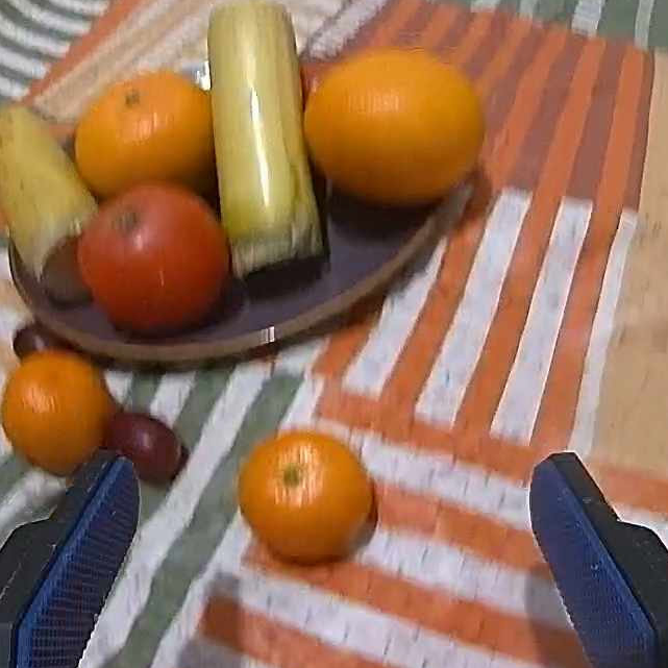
Does nudging the large orange located at x=392, y=122 on its right side, as the camera sees it, move it closer or farther, relative to the tomato located at x=154, y=249? Answer: closer
If you trim the photo inward from its right edge, which gets cut off first, the large orange located at x=392, y=122 or the tomato located at x=154, y=249? Answer: the large orange
